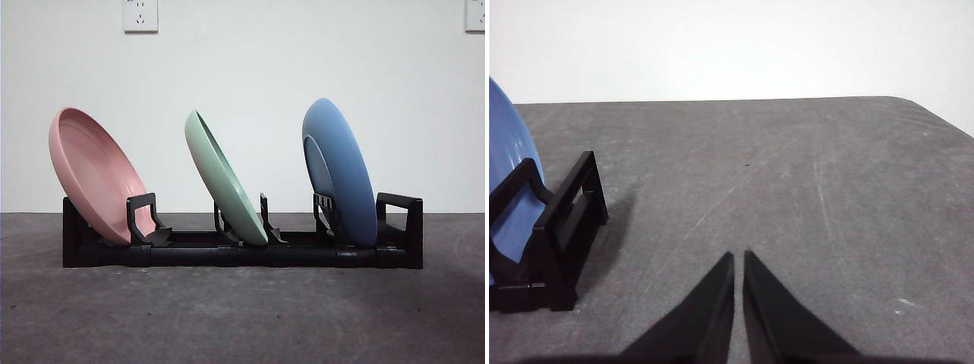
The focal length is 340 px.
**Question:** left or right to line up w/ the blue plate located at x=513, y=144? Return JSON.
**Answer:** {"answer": "left"}

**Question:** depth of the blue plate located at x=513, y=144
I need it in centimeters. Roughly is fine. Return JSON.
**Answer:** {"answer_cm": 32}

